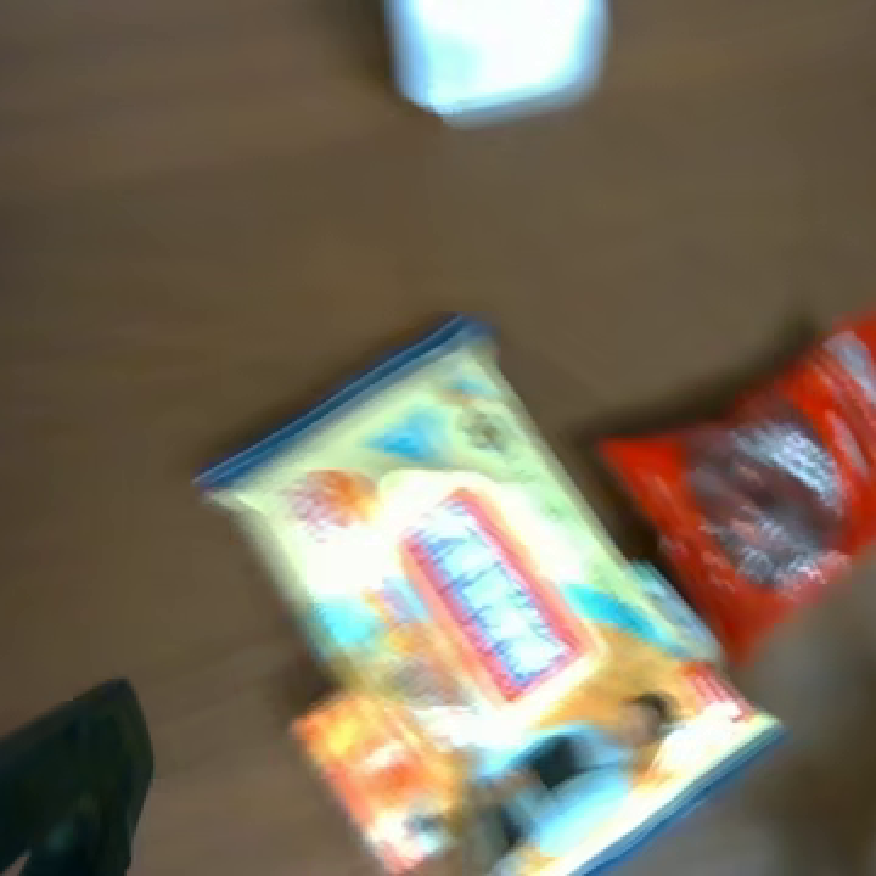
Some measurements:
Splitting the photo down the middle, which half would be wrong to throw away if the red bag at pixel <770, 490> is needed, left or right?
right
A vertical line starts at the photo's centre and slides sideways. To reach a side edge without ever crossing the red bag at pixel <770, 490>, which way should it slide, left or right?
left
